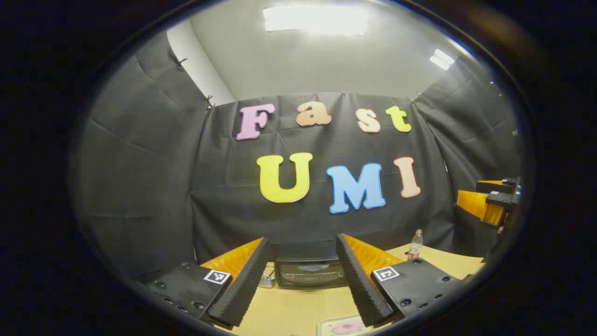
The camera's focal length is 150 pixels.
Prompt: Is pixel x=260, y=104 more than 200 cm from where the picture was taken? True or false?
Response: false

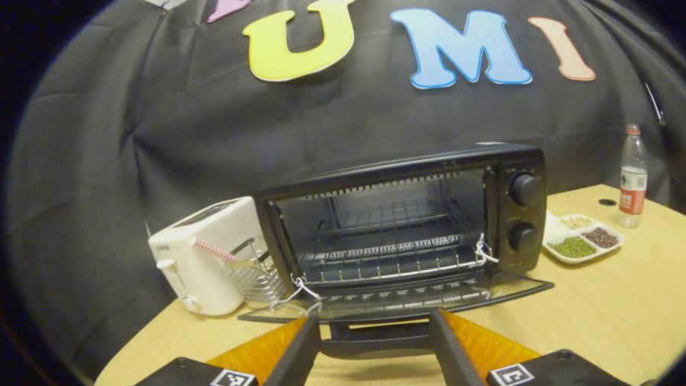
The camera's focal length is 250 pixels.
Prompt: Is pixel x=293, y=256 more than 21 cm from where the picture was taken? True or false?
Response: true

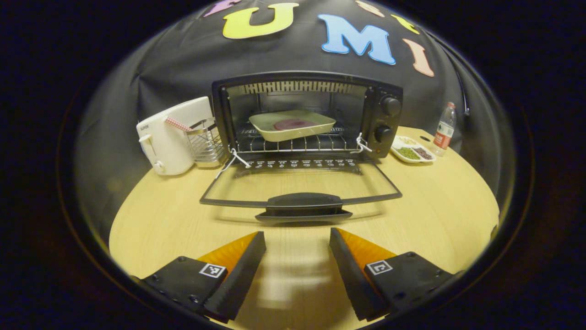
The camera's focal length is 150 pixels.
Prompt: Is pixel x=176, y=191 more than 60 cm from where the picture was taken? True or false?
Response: false

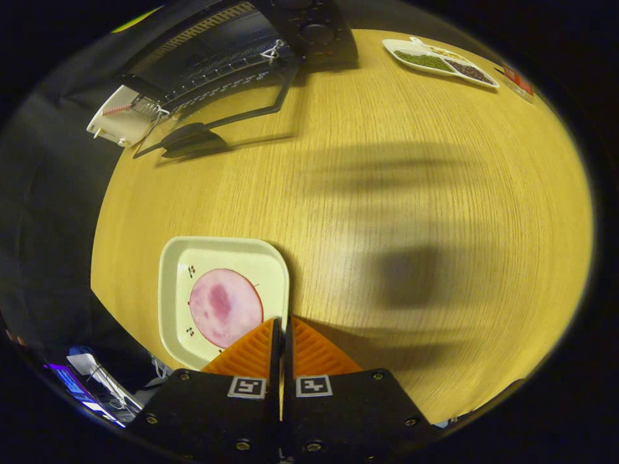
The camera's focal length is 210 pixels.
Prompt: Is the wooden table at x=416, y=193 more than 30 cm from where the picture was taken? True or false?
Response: false

